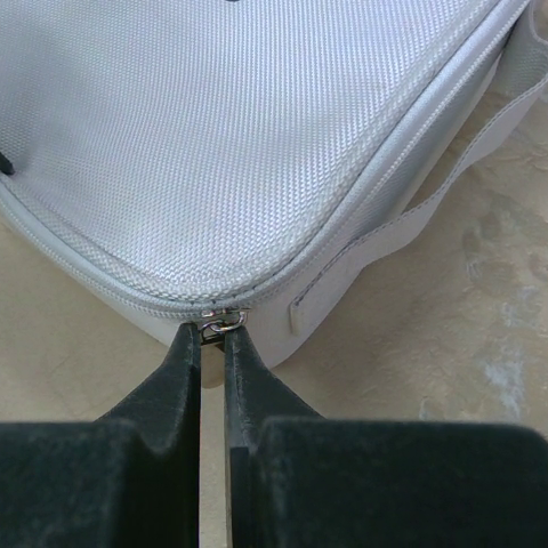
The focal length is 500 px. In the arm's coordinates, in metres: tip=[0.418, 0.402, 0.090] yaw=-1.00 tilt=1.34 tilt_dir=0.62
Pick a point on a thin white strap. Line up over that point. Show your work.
Thin white strap: pixel (530, 56)
Where the gripper would land: (212, 332)
Offset right in the image: about 0.129 m
Offset up in the image: about 0.124 m
Image right, in the arm's axes = (cos(yaw), sin(yaw)) = (cos(-1.00), sin(-1.00)) = (0.540, -0.841)
Image up, in the arm's axes = (-sin(yaw), cos(yaw)) = (0.841, 0.540)
Move = offset right * image right + offset up * image up = 0.129 * (0.540, -0.841) + 0.124 * (0.841, 0.540) = (0.174, -0.042) m
Goal = tip + move = (0.418, 0.402) + (0.174, -0.042) = (0.592, 0.360) m
Distance to move = sqrt(0.174^2 + (-0.042)^2) = 0.179 m
Lined up to begin with (within 0.02 m)? 0.179 >= 0.02, so no
